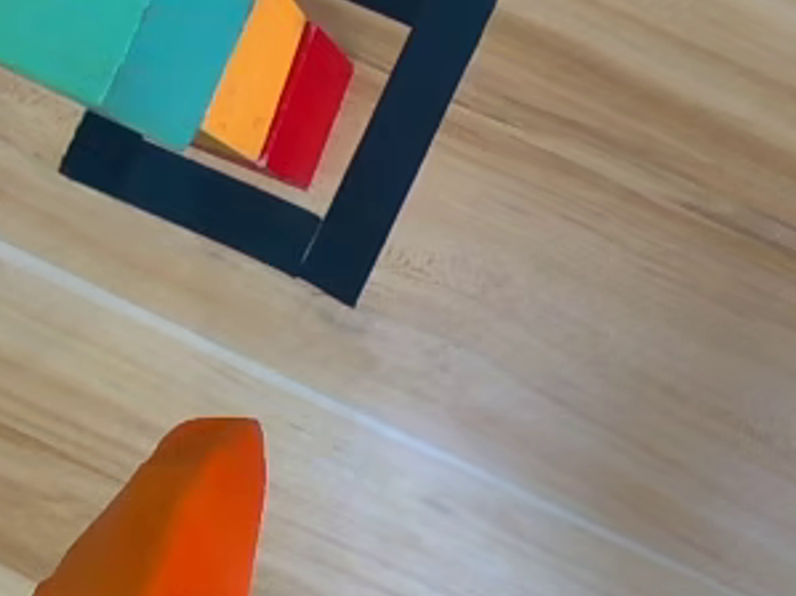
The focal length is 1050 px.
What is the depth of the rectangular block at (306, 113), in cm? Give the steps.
True span ≈ 4.0 cm
Endpoints: (284, 179), (332, 41)
Apparent span = √((332 − 284)² + (179 − 41)²) = 146 px
Depth = focal length × true span ÷ apparent span = 1050 × 4.0 ÷ 146 = 28.8 cm
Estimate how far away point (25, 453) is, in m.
0.32
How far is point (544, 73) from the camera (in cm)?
30.7
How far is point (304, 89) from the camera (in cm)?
27.6
